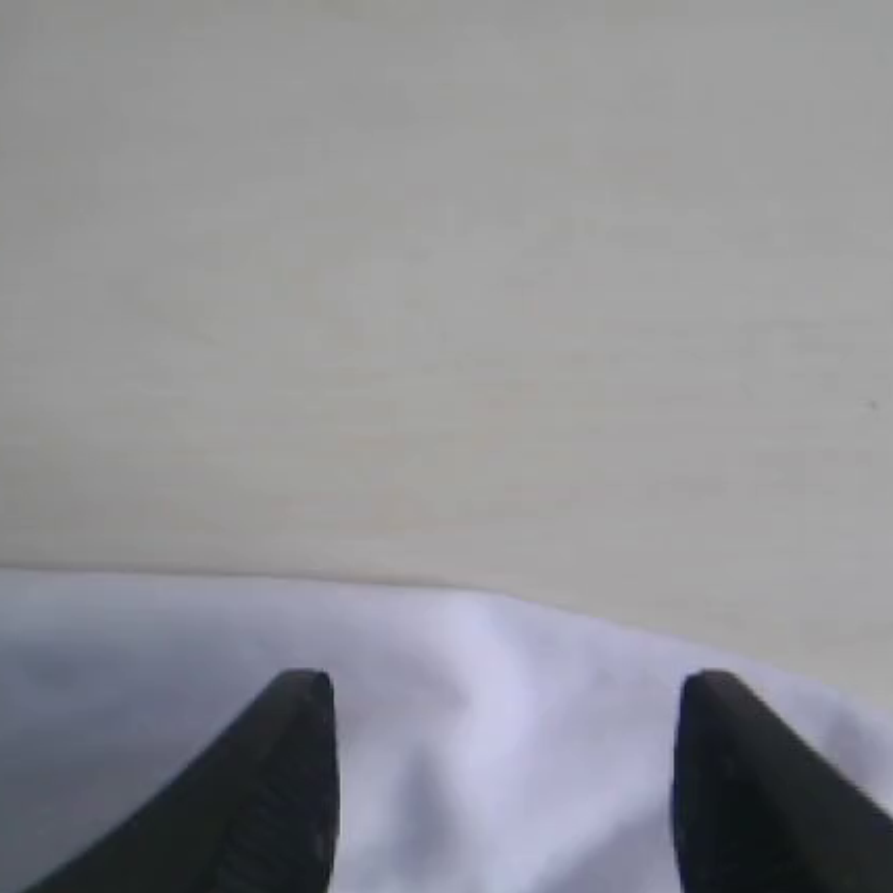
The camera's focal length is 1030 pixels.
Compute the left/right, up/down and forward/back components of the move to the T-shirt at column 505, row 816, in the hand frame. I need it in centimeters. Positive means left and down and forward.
0, 5, 4
